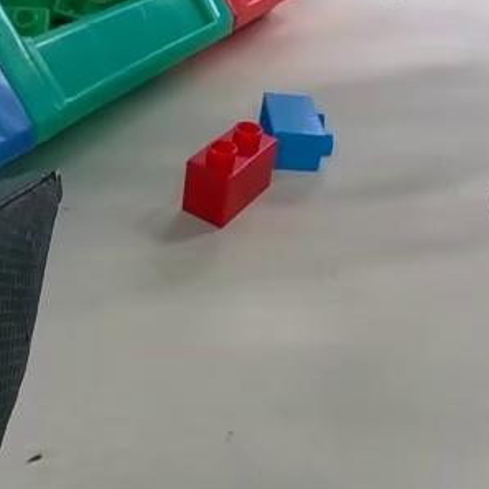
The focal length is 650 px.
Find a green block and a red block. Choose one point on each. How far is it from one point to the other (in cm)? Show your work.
Green block: pixel (68, 71), depth ≈ 21.5 cm
Red block: pixel (229, 172), depth ≈ 21.0 cm
Offset in the image plane ≈ 6.3 cm
Depth offset = 21.5 − 21.0 = 0.5 cm
Distance = √(offset in the image plane² + depth offset²) = √(6.3² + 0.5²) = 6.3 cm
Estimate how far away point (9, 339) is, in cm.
7.9
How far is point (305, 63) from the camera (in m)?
0.341
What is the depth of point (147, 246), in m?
0.204
